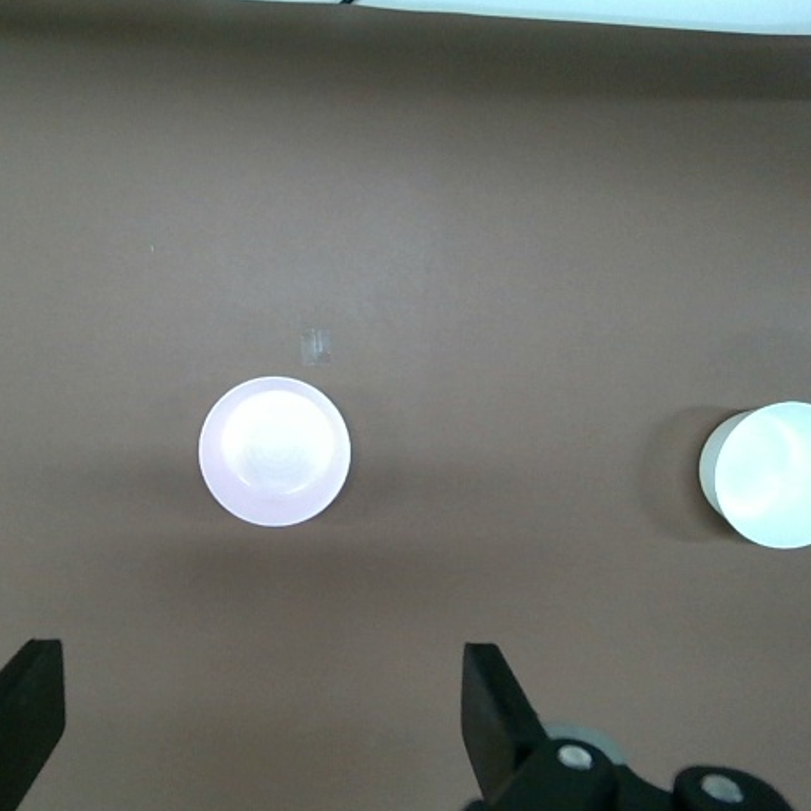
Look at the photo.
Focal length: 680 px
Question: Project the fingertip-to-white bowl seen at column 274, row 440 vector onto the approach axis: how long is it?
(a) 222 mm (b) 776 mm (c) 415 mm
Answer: c

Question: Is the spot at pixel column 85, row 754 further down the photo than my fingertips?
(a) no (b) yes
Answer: b

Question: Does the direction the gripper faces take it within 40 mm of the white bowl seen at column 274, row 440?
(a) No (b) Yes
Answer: b

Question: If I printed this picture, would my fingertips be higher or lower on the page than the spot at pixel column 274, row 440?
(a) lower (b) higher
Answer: a

